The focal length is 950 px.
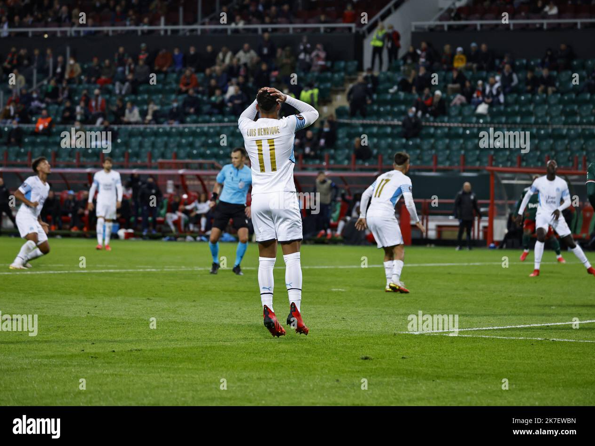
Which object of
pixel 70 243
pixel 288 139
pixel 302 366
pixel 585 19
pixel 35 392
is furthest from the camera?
pixel 585 19

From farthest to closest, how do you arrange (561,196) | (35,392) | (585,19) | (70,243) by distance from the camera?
(585,19), (70,243), (561,196), (35,392)

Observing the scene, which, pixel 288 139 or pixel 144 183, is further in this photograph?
pixel 144 183

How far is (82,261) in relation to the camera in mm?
19969

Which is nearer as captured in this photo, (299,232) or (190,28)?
(299,232)

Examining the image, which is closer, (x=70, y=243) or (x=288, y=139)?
(x=288, y=139)

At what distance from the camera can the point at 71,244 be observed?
92.1ft

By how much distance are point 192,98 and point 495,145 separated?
12571 mm

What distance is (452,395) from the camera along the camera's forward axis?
6386 mm

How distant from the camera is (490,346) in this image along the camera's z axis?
8724mm

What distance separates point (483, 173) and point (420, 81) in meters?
5.54

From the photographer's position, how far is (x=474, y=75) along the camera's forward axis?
116ft

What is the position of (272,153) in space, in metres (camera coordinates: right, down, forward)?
(-0.25, -0.68, 9.34)

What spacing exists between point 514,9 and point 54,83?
65.1 ft

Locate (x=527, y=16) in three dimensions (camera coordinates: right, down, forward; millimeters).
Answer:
(9057, -8159, 37377)

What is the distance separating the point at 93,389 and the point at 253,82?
3200 centimetres

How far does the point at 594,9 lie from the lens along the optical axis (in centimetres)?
3701

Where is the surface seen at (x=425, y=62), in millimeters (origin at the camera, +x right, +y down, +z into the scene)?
(4797, -6041, 35581)

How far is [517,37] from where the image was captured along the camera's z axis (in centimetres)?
3631

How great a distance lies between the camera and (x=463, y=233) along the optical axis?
30.9 meters

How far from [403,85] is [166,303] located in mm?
25013

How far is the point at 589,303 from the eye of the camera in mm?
13138
